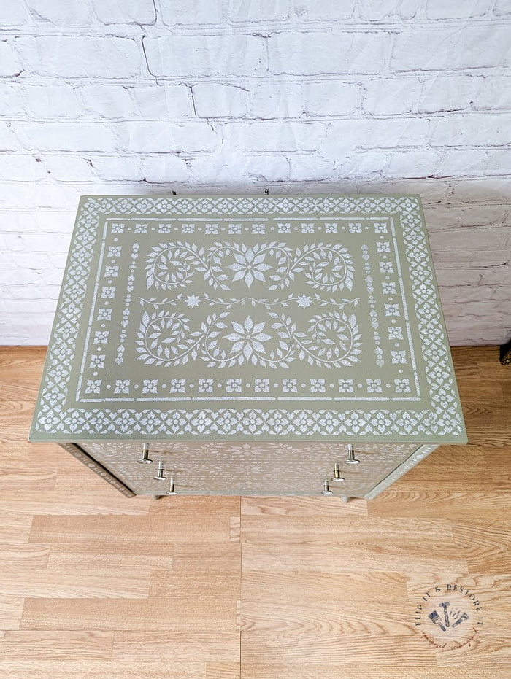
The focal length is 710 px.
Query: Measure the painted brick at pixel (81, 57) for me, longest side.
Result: 0.2m
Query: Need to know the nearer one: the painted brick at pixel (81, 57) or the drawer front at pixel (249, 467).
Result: The painted brick
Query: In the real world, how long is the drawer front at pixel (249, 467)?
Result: 0.6m
